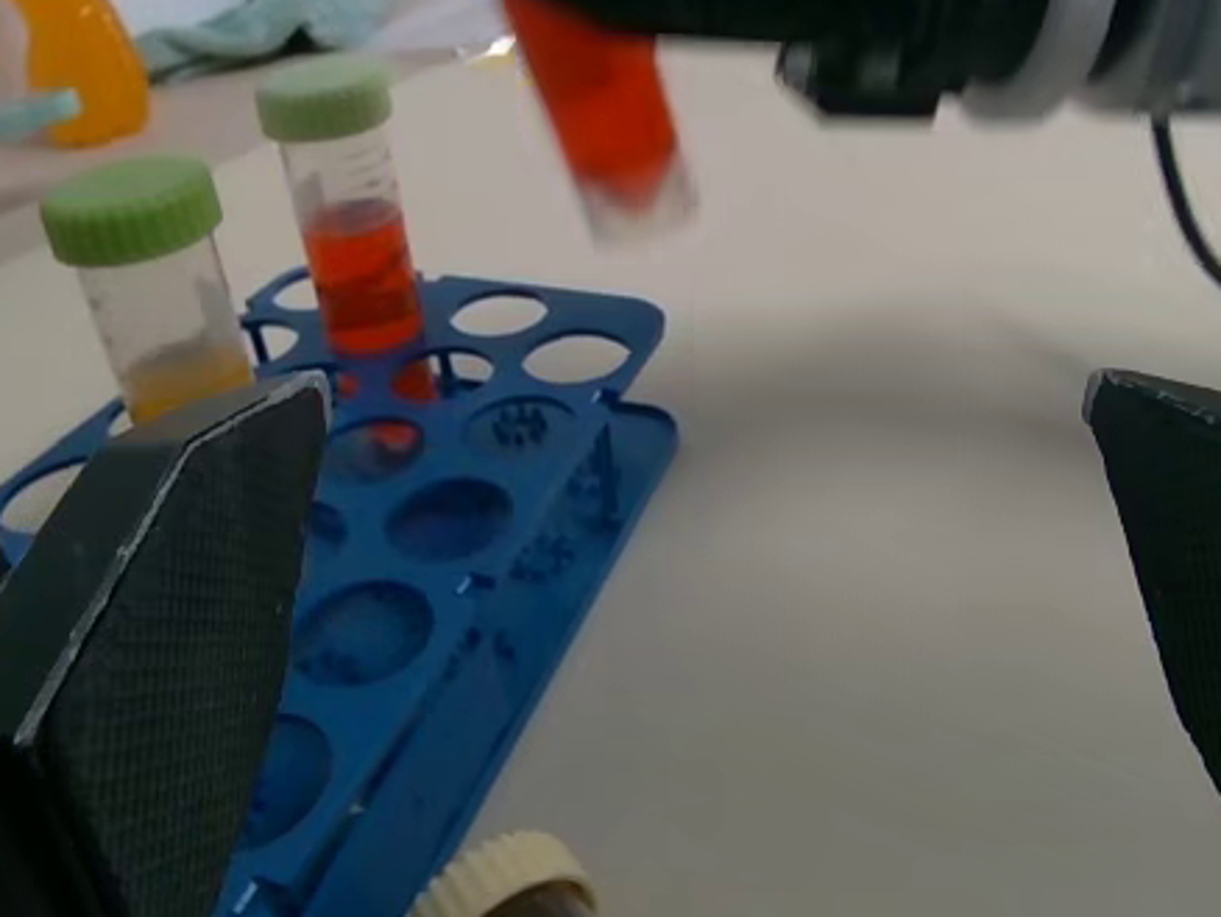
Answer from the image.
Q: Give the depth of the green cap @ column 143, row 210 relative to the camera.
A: I'd estimate 20.8 cm.
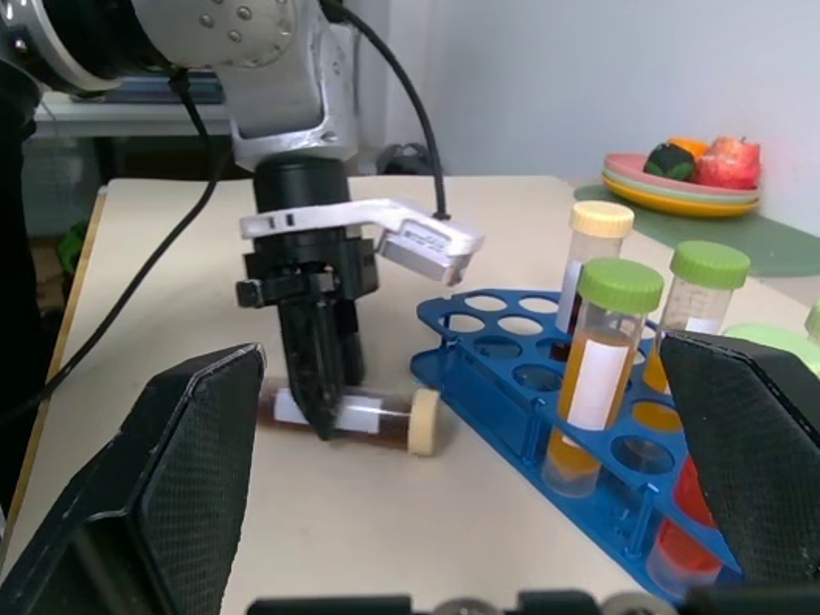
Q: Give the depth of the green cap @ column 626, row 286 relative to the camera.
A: I'd estimate 26.1 cm.
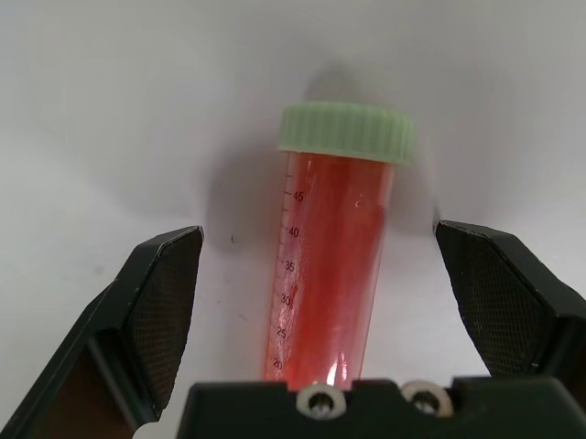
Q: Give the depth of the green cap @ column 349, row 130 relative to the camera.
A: I'd estimate 9.0 cm.
